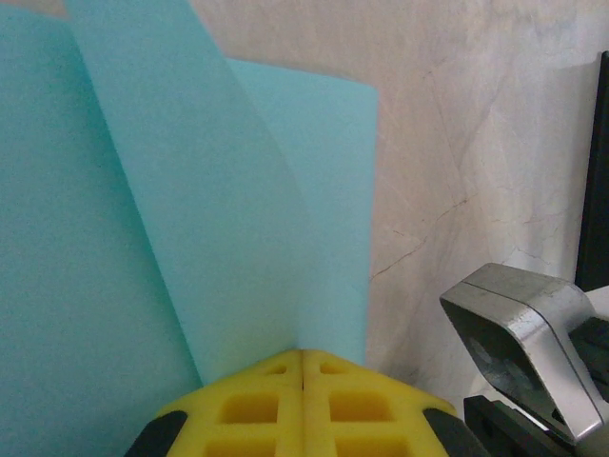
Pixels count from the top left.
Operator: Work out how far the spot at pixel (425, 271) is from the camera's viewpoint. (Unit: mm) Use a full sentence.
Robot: The z-distance from the camera to the spot at pixel (425, 271) is 141 mm.
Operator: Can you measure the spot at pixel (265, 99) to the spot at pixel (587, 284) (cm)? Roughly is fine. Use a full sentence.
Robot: The spot at pixel (265, 99) and the spot at pixel (587, 284) sit about 40 cm from each other.
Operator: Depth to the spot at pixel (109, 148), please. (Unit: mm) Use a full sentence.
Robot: Seen from the camera, the spot at pixel (109, 148) lies at a depth of 60 mm.
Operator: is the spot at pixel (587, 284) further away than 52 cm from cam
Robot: no
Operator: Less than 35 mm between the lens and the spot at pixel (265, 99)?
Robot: no
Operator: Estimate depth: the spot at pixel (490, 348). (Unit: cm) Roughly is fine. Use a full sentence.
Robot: Relative to the camera, the spot at pixel (490, 348) sits at a depth of 12 cm.
